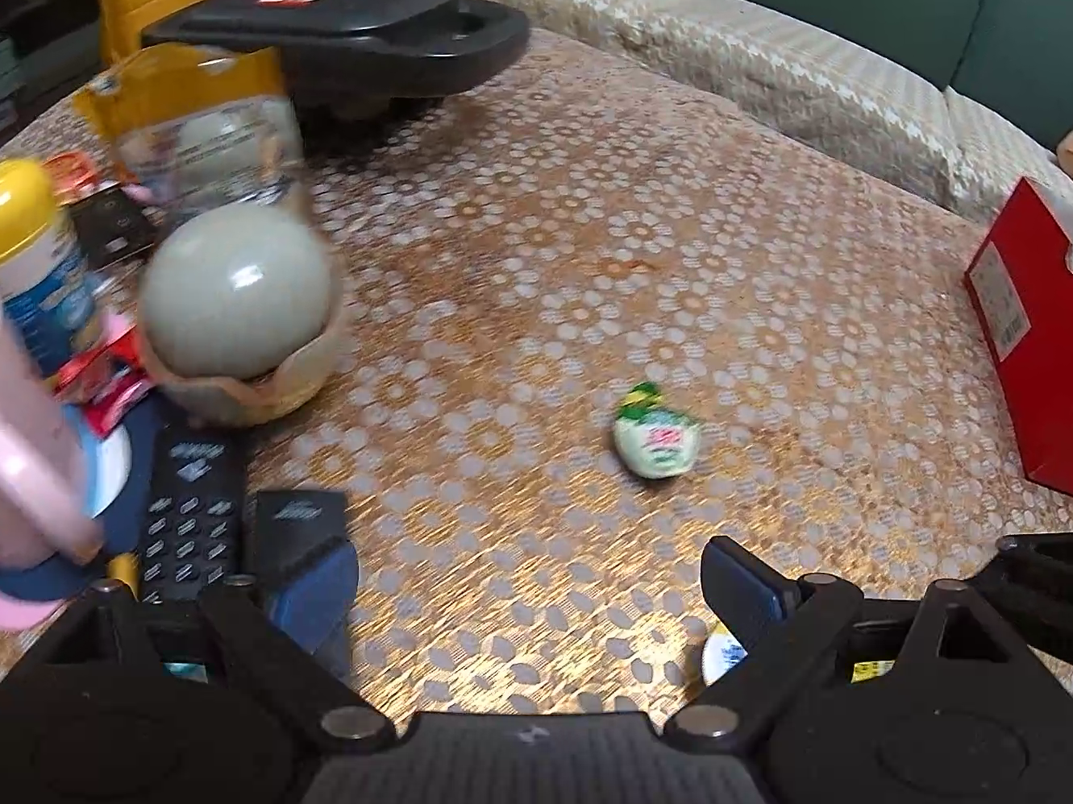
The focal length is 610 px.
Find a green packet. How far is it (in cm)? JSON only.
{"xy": [655, 440], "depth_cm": 24.8}
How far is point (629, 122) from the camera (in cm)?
46.4
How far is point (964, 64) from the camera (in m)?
1.031
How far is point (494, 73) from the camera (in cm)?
34.0
